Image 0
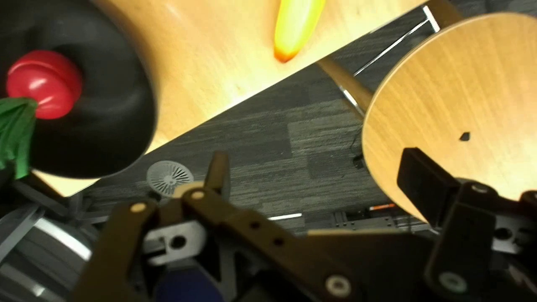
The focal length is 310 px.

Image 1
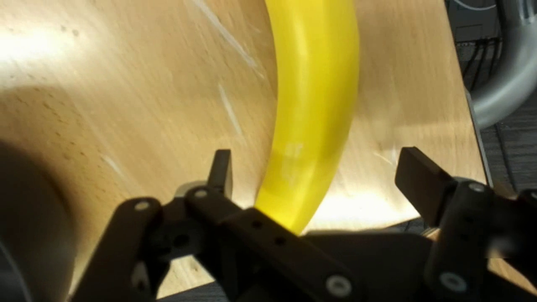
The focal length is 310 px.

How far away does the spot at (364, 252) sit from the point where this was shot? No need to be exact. Looks like 86 millimetres.
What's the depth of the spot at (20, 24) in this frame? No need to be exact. 192 millimetres or so.
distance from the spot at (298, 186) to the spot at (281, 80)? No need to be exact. Just about 56 millimetres.
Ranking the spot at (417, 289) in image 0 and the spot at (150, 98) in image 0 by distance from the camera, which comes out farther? I think the spot at (150, 98) in image 0.
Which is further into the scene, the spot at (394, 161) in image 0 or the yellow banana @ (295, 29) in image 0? That's the spot at (394, 161) in image 0.
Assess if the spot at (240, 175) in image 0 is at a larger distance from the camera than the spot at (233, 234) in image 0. Yep.
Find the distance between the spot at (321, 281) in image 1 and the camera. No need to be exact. Approximately 68 millimetres.
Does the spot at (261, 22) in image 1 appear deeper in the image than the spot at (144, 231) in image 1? Yep.
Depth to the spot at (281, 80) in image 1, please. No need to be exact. Maybe 156 millimetres.
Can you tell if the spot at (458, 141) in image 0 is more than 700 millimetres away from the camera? Nope.
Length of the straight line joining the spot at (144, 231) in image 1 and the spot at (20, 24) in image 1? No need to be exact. Close to 186 millimetres.
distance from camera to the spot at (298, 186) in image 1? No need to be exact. I'd say 165 millimetres.
